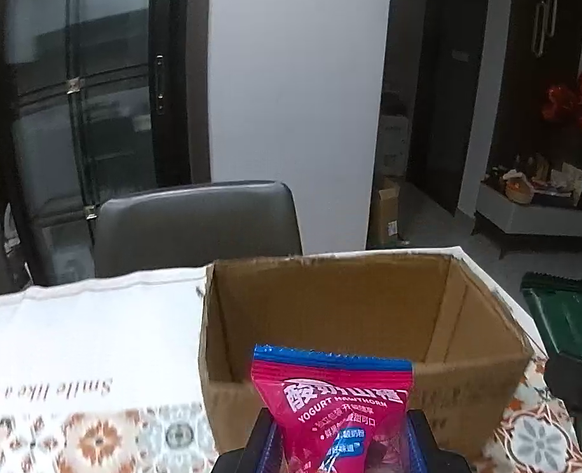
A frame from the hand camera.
1. Checking: how far is the spot at x=349, y=324 from my camera right now? Give it in centimeters.
37.9 cm
2. Tell me how far into the scene the spot at x=247, y=53 sits, measured from the camera. Give it in centimeters.
119.6 cm
3. Tell me if the spot at x=74, y=310 is beyond 30 cm from the camera. Return a boolean.
true
4. How far is it from the spot at x=49, y=86 over to the spot at x=74, y=310? Give it in centimeters.
110.4 cm
5. The spot at x=543, y=162 closer than the spot at x=133, y=98? Return a boolean.
false
6. The spot at x=478, y=33 is less than 110 cm from camera, true? Return a boolean.
false
7. Does the spot at x=49, y=86 fall at a range of less than 70 cm from the camera? Return a boolean.
false
8. I want to know how far the spot at x=349, y=324 is from the spot at x=478, y=33. Give it in centimeters.
277.6 cm
